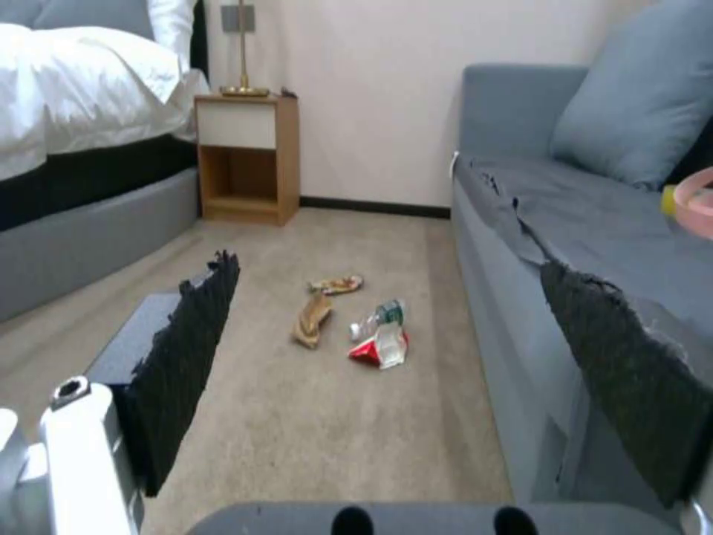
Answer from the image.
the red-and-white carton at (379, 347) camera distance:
904 millimetres
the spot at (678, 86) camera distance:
962 millimetres
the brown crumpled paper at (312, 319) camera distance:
981 millimetres
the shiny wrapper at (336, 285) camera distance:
1208 millimetres
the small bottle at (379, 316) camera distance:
987 millimetres
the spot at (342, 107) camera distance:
1872 millimetres
